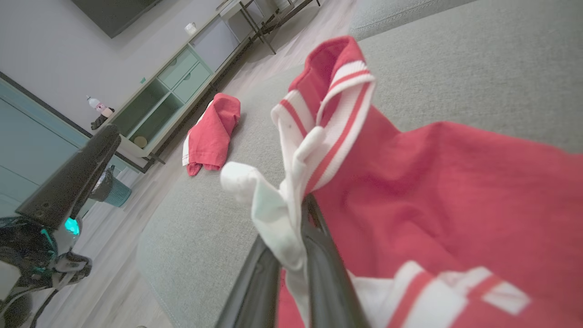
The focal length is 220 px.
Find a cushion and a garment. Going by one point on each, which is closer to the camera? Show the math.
Cushion: pixel (379, 15), depth: about 44.6 cm
Garment: pixel (205, 147), depth: about 35.3 cm
Depths: 35.3 < 44.6
Closer to the camera: garment
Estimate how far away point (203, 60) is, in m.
2.066
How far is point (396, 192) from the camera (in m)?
0.138
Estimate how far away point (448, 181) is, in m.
0.130
